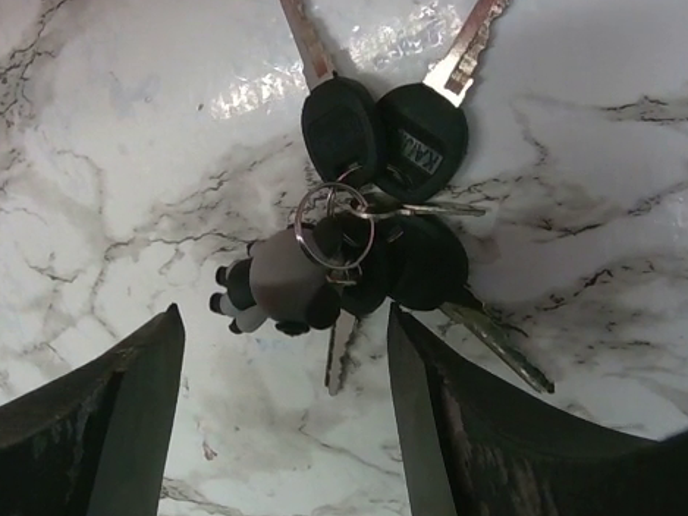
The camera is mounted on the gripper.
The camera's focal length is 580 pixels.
Question: What distance separates the key at (x=351, y=223) from the camera?
A) 0.035 m
B) 0.153 m
C) 0.073 m
Answer: B

Question: From this vantage point, how far off is the surface at (x=297, y=18)?
A) 0.288 m
B) 0.078 m
C) 0.041 m
D) 0.150 m
Answer: D

Question: Give me the depth of the surface at (x=78, y=148).
A) 0.203 m
B) 0.960 m
C) 0.442 m
Answer: A

Question: Guess how far the surface at (x=616, y=255) is from the lens.
A) 0.141 m
B) 0.048 m
C) 0.082 m
Answer: A

